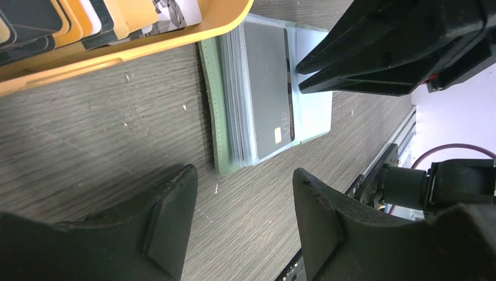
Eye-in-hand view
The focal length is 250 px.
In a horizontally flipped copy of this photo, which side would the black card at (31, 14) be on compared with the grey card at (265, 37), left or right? Right
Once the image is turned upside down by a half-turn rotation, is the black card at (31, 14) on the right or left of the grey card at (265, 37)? Right
